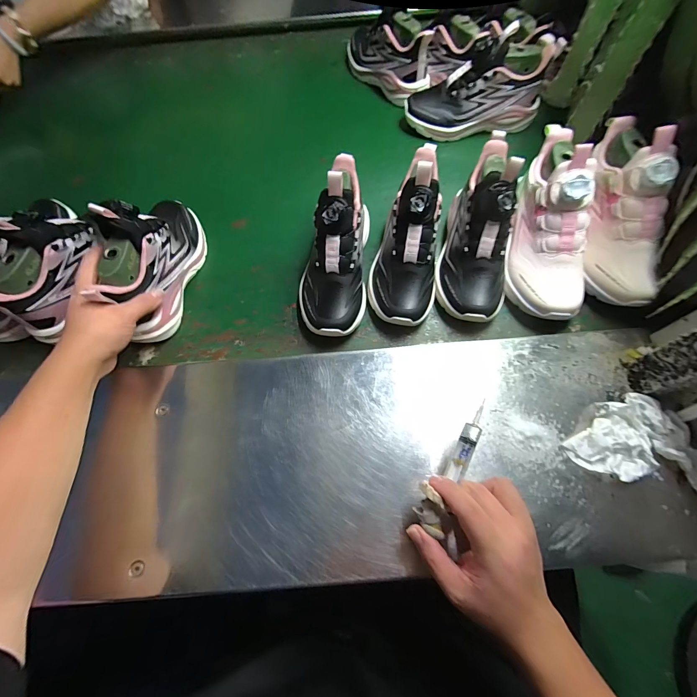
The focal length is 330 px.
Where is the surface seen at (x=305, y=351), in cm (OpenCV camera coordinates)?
(-5.8, 0.4, 43.7)

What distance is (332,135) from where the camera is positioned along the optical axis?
74.1 cm

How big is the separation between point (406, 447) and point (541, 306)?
24.1 centimetres

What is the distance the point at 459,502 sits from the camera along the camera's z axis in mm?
264

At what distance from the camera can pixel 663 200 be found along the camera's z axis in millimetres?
372

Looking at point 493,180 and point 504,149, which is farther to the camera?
point 504,149

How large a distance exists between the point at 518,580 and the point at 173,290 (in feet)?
1.567

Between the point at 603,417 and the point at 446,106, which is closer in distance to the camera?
the point at 603,417

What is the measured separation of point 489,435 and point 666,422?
0.170m

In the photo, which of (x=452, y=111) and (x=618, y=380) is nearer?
(x=618, y=380)

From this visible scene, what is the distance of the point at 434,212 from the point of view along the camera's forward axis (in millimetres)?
397

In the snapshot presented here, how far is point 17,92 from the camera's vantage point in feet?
2.008

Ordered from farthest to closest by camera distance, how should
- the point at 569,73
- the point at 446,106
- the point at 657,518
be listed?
the point at 446,106 → the point at 569,73 → the point at 657,518

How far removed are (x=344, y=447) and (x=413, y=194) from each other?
0.295 meters

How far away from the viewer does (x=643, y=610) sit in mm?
802

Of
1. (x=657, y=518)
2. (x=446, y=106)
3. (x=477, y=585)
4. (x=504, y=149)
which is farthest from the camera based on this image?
(x=446, y=106)

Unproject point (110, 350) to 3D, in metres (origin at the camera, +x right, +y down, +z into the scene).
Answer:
(-0.257, 0.002, 0.354)

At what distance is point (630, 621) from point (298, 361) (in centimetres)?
107.7

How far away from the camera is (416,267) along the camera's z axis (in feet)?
1.362

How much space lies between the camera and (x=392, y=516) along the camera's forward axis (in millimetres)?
326

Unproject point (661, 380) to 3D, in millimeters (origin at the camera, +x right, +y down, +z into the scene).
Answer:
(317, 32, 331)

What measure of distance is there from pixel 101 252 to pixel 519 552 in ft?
1.690

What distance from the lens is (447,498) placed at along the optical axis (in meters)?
0.271
